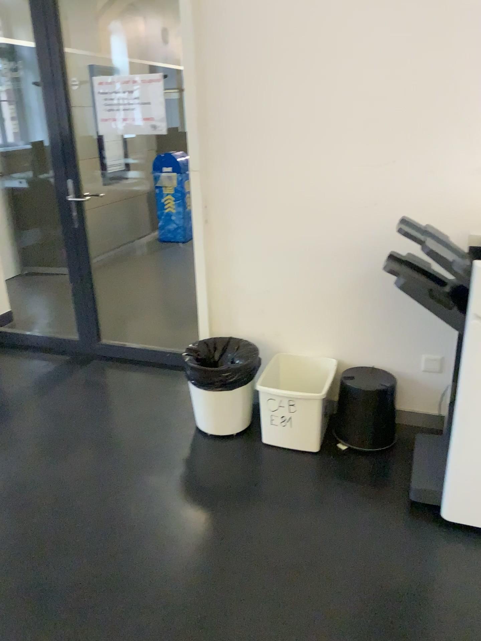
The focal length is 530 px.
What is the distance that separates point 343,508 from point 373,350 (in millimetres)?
804

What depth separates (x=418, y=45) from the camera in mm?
2105

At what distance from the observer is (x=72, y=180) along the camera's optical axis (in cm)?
320

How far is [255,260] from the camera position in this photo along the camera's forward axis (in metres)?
2.63

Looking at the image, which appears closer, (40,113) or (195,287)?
(195,287)

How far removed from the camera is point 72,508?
7.02 ft

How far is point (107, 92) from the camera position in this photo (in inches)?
115

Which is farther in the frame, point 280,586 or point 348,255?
point 348,255

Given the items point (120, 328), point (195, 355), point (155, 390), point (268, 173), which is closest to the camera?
point (268, 173)

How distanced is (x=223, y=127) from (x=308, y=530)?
176cm

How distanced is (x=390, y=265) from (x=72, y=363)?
2302mm

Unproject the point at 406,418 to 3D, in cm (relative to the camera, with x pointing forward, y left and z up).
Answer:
(263, -82, -52)

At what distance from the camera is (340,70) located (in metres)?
2.22

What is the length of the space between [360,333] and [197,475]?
1019 millimetres

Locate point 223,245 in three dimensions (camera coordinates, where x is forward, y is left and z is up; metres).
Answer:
(2.66, 0.08, 0.34)

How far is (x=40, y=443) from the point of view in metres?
2.58

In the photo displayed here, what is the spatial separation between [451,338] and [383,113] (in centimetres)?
103

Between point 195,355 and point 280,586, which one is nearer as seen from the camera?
point 280,586

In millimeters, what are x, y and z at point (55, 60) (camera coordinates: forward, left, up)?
(2943, 1017, 1399)

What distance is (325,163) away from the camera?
7.76ft

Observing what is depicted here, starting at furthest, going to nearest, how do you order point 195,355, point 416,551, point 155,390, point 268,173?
point 155,390 → point 195,355 → point 268,173 → point 416,551

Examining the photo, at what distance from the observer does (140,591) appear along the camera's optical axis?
5.78ft

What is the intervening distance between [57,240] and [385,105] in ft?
7.38
